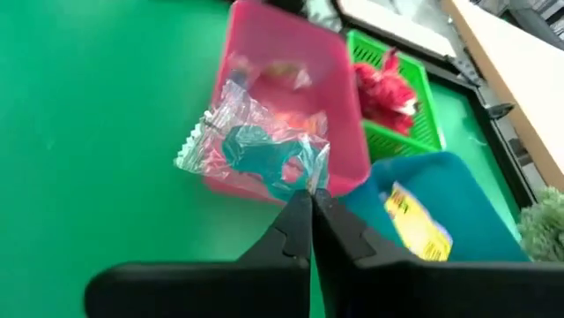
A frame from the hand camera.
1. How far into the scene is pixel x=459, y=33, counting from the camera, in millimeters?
around 679 millimeters
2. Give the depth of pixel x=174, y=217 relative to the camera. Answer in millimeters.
around 213 millimeters
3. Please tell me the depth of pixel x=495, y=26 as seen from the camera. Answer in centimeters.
around 75.7 centimeters
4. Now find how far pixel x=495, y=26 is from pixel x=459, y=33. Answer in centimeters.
around 17.4 centimeters
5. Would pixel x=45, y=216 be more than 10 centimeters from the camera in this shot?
yes
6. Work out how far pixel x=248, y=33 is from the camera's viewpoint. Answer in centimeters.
around 30.5 centimeters
